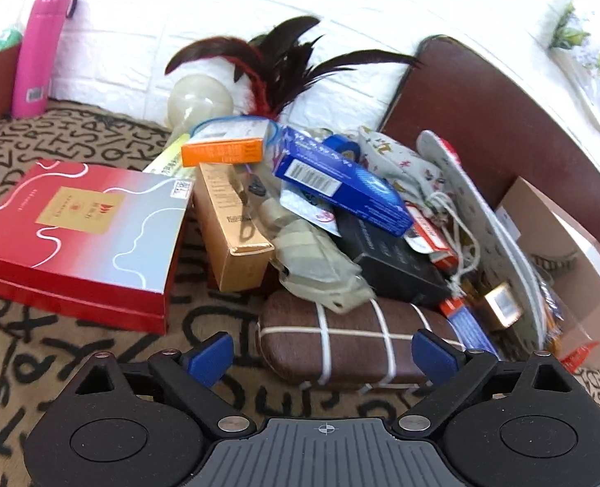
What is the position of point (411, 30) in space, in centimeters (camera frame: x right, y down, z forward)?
(13.7, -28.0, 30.8)

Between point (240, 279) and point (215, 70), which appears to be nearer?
point (240, 279)

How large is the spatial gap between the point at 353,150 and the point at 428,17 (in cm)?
22.7

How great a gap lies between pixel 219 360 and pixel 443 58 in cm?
41.2

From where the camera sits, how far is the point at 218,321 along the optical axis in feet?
0.59

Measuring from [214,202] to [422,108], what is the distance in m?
0.33

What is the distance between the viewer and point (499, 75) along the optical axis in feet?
1.03

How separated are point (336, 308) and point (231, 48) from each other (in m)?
0.25

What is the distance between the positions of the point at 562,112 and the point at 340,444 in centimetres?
58.7

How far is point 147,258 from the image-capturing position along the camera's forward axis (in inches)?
5.68

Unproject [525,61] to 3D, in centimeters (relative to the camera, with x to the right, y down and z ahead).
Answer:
(32.9, -28.3, 30.7)

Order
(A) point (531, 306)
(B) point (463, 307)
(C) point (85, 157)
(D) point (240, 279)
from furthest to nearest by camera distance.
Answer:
(C) point (85, 157) → (B) point (463, 307) → (A) point (531, 306) → (D) point (240, 279)

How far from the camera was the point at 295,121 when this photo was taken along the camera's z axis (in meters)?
0.39

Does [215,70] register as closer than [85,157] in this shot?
No

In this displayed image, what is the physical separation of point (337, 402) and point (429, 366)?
0.239 ft

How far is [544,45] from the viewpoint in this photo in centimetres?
28.1

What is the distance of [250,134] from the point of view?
0.795 ft

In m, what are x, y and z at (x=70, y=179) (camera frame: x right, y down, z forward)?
(-0.158, -0.046, 0.164)

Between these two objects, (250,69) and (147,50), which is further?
(147,50)

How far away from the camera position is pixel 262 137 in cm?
23.1

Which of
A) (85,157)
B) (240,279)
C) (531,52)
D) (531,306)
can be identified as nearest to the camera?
(240,279)

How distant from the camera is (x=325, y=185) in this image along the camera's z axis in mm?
192

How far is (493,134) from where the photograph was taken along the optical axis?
14.50 inches
